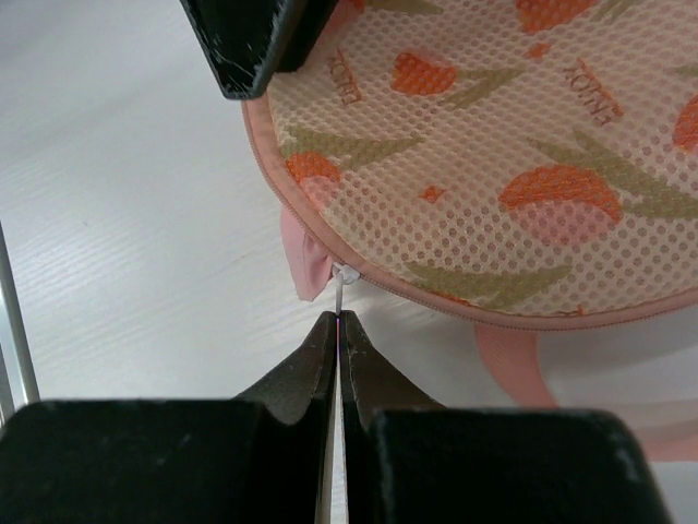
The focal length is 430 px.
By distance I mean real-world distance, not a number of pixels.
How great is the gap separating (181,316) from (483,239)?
0.450ft

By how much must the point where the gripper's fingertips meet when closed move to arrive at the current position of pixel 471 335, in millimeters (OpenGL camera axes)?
(50, -6, -12)

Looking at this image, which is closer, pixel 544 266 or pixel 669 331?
pixel 544 266

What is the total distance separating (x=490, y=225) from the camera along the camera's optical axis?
123 mm

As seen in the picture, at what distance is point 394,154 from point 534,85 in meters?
0.049

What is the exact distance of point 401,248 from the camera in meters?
0.125

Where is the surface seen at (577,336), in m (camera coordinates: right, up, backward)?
(0.082, -0.026, -0.153)

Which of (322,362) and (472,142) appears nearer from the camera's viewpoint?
(322,362)

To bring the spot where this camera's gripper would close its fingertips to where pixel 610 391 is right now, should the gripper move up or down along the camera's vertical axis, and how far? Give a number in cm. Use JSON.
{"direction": "down", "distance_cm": 2.5}

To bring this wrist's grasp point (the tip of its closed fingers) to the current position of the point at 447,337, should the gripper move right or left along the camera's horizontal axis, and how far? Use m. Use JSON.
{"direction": "right", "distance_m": 0.041}

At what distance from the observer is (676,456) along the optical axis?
0.474ft

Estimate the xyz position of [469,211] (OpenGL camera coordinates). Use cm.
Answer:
(3.5, 1.6, -12.5)

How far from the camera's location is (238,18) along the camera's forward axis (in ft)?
0.365

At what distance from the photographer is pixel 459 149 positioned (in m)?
0.130

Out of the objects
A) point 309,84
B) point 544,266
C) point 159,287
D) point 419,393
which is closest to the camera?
point 419,393

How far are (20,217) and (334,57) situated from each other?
0.621 ft

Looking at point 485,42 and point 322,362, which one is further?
point 485,42

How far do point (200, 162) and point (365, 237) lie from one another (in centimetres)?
10.8

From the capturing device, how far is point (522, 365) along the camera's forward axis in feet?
0.513

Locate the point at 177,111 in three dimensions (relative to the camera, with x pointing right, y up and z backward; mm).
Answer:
(-81, 73, -201)

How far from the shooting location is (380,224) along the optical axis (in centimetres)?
12.8

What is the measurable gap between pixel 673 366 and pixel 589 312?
62 millimetres

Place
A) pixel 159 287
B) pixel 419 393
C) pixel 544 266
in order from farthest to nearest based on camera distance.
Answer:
1. pixel 159 287
2. pixel 544 266
3. pixel 419 393

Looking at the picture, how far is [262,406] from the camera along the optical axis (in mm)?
35

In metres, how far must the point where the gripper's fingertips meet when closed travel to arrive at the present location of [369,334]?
0.026

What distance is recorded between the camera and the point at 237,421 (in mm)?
33

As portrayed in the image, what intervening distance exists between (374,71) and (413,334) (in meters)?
0.096
